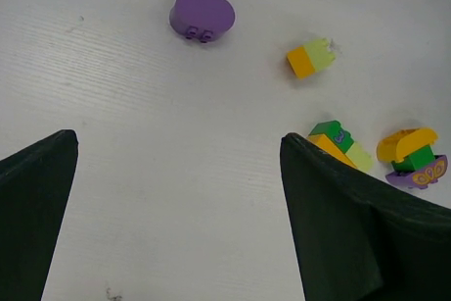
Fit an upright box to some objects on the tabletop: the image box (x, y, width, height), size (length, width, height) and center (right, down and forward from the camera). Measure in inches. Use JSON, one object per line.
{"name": "orange and green block", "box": [287, 38, 49, 40], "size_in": [2.9, 1.2, 1.8], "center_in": [4.0, -4.1, 16.5]}

